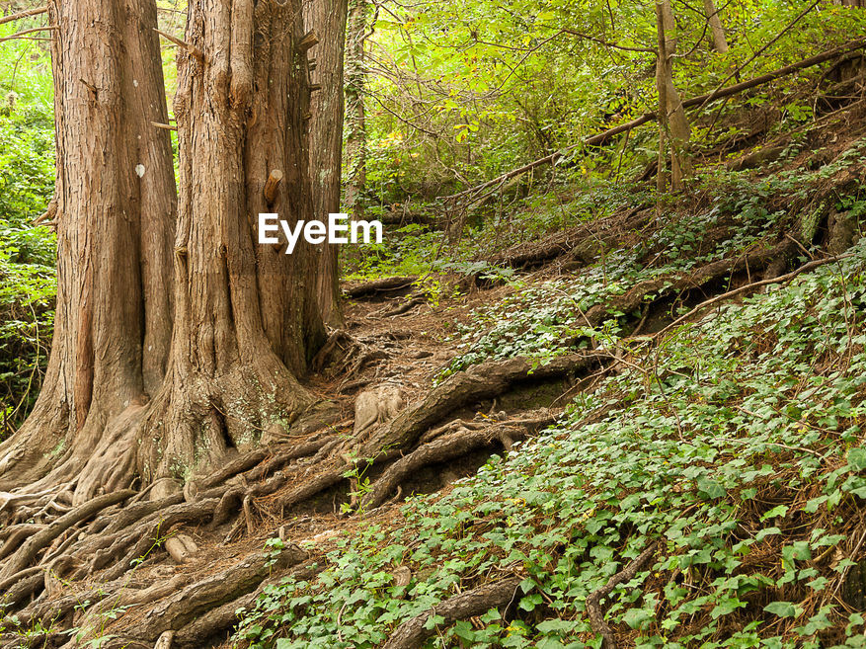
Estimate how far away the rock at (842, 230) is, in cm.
520.7
